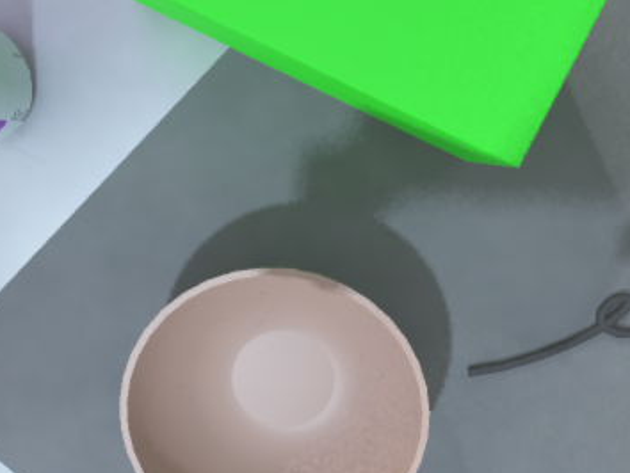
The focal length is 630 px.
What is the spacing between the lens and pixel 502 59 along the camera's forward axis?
20.4 centimetres

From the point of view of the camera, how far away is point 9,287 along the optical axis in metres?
0.31

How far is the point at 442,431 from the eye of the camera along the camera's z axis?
1.030ft

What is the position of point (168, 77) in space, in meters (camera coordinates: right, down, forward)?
(-0.066, -0.071, 0.296)

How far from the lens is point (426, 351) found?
308 mm

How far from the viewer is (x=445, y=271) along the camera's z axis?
0.30 m

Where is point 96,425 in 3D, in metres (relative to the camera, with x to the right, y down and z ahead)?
(-0.112, 0.098, 0.320)

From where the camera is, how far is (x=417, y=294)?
304 millimetres

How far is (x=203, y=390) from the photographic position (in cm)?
30.6

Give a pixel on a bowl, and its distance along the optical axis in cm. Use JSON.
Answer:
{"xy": [274, 411], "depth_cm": 31.1}

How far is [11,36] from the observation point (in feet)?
0.97

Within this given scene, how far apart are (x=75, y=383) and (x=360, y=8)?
22.9 centimetres
